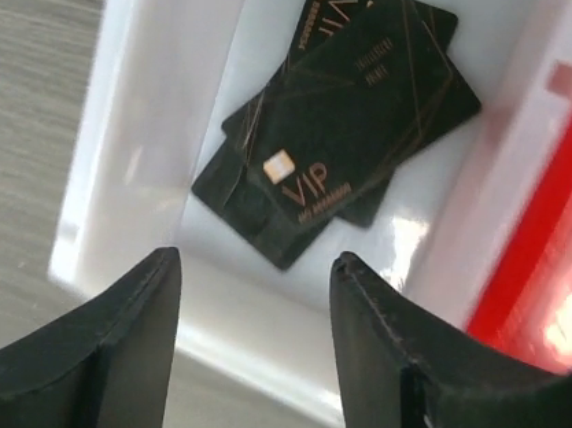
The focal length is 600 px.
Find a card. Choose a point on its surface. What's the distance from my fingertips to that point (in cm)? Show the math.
Where the fingertips would meet: pixel (250, 264), depth: about 14.9 cm
Card: pixel (373, 96), depth: about 21.5 cm
Forward = object depth - fingertip depth = 21.5 - 14.9 = 6.6 cm
Right of the fingertips: about 4.3 cm
Down from the fingertips: about -5.3 cm
Straight-line distance = sqrt(forward^2 + right^2 + down^2) = sqrt(6.6^2 + 4.3^2 + (-5.3)^2) = 9.5 cm
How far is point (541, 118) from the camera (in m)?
0.133
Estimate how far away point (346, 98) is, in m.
0.218
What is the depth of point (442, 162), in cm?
21.4
